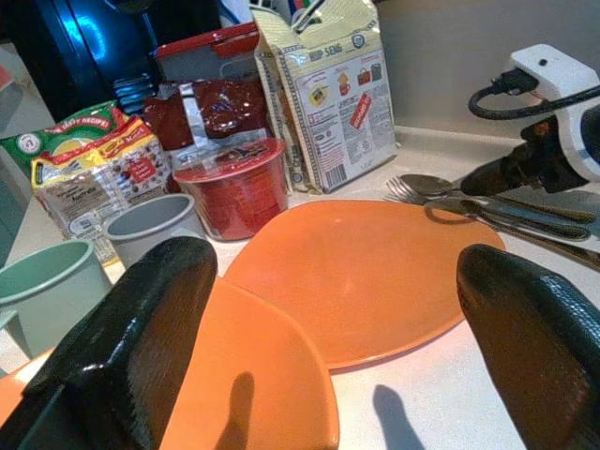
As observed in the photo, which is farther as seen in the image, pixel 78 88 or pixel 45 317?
pixel 78 88

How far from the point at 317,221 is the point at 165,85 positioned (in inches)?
11.64

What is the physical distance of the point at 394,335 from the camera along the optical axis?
0.779 feet

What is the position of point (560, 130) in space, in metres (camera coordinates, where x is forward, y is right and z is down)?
(0.261, 0.178, -0.064)

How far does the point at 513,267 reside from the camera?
7.9 centimetres

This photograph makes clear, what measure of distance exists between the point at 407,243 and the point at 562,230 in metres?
0.120

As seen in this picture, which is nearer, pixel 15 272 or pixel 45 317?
pixel 45 317

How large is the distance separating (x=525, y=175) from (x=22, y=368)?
1.177ft

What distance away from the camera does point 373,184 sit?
0.474 metres

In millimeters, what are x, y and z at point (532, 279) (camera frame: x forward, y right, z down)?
(73, 44, 11)

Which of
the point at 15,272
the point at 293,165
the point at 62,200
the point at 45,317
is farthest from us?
the point at 293,165

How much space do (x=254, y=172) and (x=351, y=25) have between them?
21.7 cm

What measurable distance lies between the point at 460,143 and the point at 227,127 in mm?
286

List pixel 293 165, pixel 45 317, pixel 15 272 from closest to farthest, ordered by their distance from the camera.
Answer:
pixel 45 317
pixel 15 272
pixel 293 165

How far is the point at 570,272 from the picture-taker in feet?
0.845

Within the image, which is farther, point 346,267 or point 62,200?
point 62,200

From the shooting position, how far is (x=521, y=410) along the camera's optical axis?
76 millimetres

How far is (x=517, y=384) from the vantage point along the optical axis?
0.077 meters

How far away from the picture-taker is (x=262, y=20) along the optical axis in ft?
1.359

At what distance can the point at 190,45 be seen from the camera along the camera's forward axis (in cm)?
49.7

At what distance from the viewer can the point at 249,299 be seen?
227 millimetres

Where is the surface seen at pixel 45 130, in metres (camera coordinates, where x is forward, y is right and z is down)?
(0.468, -0.319, -0.115)

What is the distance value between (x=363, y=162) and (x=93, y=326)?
0.453m
